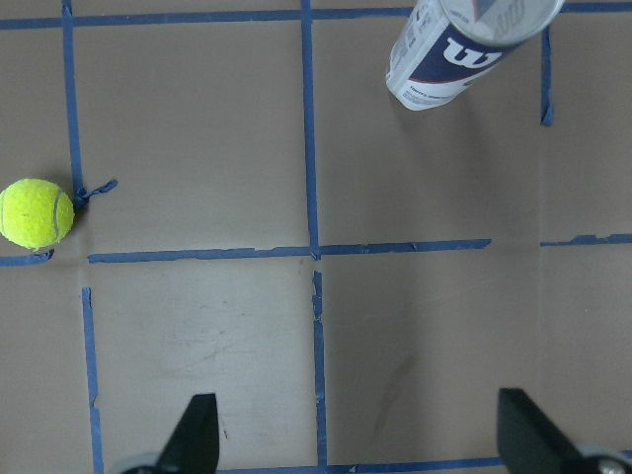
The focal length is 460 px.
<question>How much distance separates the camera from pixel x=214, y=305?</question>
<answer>0.480m</answer>
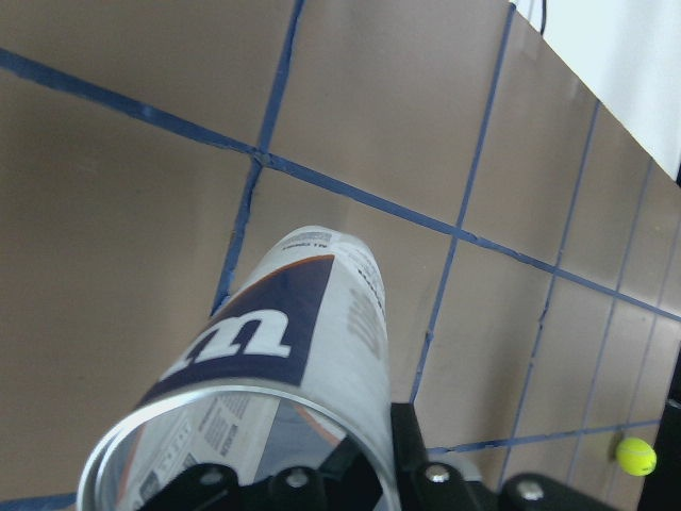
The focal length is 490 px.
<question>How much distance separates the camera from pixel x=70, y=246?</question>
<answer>0.277m</answer>
